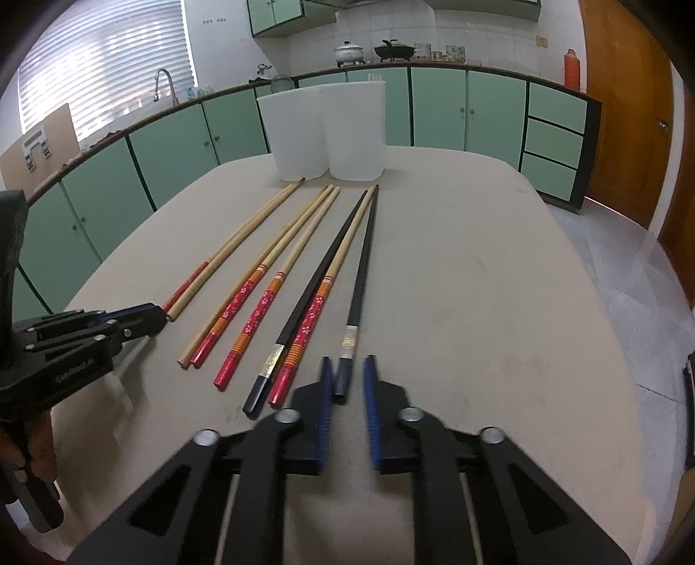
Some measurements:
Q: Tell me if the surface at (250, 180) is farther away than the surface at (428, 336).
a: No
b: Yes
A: b: Yes
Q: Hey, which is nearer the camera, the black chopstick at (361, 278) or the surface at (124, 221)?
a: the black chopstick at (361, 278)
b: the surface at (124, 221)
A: a: the black chopstick at (361, 278)
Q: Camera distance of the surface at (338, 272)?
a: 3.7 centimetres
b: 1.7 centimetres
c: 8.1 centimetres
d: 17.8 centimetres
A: d: 17.8 centimetres
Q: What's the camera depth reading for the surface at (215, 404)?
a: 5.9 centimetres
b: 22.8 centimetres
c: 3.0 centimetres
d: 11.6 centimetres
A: d: 11.6 centimetres
